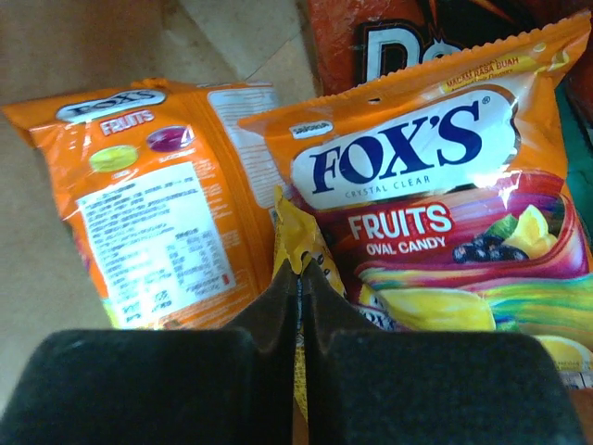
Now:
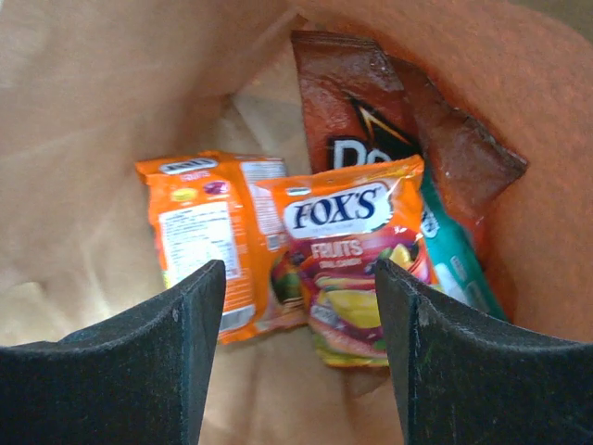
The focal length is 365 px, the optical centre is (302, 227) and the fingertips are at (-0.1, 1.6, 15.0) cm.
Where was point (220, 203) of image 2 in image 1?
[183, 165]
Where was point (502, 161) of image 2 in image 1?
out of view
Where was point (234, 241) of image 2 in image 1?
[216, 228]
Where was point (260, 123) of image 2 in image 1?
[228, 33]
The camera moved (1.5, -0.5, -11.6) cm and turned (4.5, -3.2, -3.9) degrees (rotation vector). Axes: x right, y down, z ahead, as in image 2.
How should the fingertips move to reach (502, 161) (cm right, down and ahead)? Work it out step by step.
Match in image 1: out of view, so can't triangulate
Depth by eye ≈ 20.2 cm
Right of the camera = (x - centre x) * depth / focal length = (502 - 302) * 20.2 / 365 = 11.1 cm
Down from the camera = (y - centre y) * depth / focal length = (161 - 227) * 20.2 / 365 = -3.7 cm
From the fingertips = (right, down, depth) - fingertips = (11.1, -3.7, 20.2) - (-0.1, 1.6, 15.0) = (11.2, -5.3, 5.2) cm
Between the fingers? no
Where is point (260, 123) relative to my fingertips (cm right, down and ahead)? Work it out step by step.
Match in image 1: (228, 33)
Lens distortion: small
Without the rotation = (228, 33) rotated by (-4.5, 3.2, 3.9) degrees = (263, 66)
Shift in y = 66 - 123 = -57 px
Pixels from centre = 66 - 227 = -161 px
Depth = (focal length * move down - pixels from centre * move ahead) / shift = (365 * (-0.5) - (-161) * (-11.6)) / (-57) = (-182.5 - 1867.6) / (-57) = -2050.1 / (-57) = 36.0 cm
Right of the camera = (x - centre x) * depth / focal length = (260 - 302) * 36.0 / 365 = -4.1 cm
Down from the camera = (y - centre y) * depth / focal length = (123 - 227) * 36.0 / 365 = -10.3 cm
From the fingertips = (right, down, depth) - fingertips = (-4.1, -10.3, 36.0) - (-0.1, 1.6, 15.0) = (-4.0, -11.9, 21.0) cm
Between the fingers? no
